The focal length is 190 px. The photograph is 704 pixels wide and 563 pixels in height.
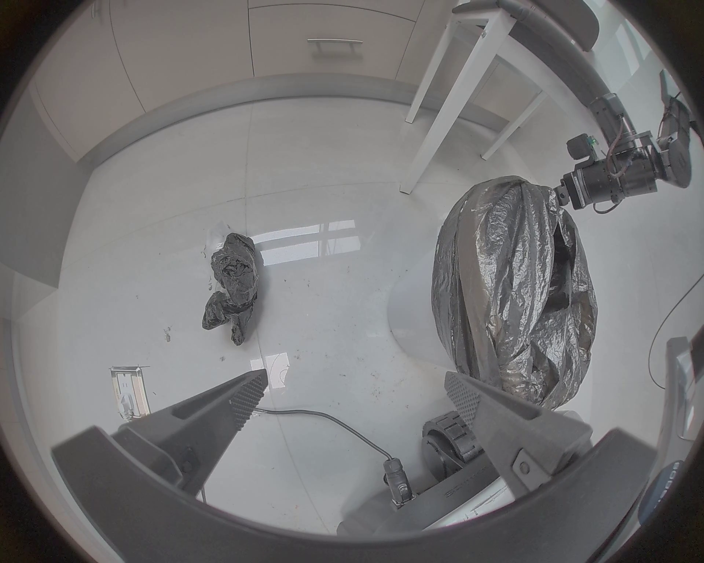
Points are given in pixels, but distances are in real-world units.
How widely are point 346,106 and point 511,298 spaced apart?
739 mm

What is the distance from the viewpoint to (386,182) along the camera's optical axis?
43.1 cm

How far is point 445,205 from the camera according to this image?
451mm

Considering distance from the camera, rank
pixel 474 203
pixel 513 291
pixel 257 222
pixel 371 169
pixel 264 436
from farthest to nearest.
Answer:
pixel 371 169 > pixel 257 222 > pixel 264 436 > pixel 474 203 > pixel 513 291

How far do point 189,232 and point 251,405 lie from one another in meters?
0.415

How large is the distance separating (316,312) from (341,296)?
0.053 meters

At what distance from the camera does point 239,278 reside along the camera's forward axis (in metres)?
0.247

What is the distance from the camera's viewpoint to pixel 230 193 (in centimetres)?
35.2

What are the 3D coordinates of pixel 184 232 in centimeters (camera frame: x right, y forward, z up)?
(-35.5, 31.1, 10.4)

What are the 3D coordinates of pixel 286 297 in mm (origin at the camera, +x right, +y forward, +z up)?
(-117, 323, -26)

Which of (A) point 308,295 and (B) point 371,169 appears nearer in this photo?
(A) point 308,295

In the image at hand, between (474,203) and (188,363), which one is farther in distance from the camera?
(188,363)

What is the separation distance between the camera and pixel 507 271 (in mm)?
106

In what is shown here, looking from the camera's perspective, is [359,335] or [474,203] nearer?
[474,203]

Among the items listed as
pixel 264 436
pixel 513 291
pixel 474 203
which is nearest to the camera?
pixel 513 291

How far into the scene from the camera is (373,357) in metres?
0.324

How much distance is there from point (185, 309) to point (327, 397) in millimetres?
306

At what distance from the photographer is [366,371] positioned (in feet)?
1.033

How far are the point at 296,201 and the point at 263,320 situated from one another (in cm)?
25.0

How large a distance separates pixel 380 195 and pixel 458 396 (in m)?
0.426

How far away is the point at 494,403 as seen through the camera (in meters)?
0.055

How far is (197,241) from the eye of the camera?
12.33 inches

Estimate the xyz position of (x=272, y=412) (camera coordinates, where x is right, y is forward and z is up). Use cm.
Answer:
(-13.6, 26.7, -22.2)
